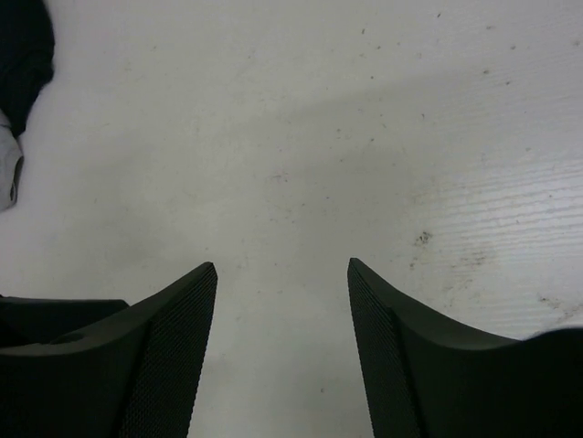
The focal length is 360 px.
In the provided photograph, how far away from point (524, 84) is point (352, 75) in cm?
11.0

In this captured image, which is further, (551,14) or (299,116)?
(299,116)

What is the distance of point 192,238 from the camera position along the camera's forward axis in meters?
0.30

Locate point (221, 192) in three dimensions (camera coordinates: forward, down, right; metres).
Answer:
(0.300, -0.022, -0.058)

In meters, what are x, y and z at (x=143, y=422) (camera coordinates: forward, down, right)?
(0.077, 0.044, -0.032)

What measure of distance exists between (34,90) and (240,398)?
485mm

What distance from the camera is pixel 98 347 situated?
66 millimetres

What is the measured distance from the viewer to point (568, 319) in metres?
0.18

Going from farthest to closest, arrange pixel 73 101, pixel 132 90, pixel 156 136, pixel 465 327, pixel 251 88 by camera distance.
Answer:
pixel 73 101 > pixel 132 90 > pixel 156 136 > pixel 251 88 > pixel 465 327

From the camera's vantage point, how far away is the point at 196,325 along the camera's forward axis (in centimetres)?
11.7

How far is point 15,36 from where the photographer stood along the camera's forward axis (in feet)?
1.58

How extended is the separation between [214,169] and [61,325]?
15.9 cm

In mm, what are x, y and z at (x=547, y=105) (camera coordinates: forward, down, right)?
(200, -64, 145)

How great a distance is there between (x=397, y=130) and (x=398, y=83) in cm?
3.4

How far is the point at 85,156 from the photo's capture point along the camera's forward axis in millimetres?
404

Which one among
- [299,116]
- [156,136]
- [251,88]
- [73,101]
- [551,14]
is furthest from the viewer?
[73,101]

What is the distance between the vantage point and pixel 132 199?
352 mm

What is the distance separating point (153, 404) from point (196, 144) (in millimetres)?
271

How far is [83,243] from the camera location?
37.6 cm

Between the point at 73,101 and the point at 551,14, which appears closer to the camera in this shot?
the point at 551,14

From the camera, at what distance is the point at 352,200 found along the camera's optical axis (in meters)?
0.24

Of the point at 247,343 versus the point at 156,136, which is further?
the point at 156,136

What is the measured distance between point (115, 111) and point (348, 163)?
28.5cm
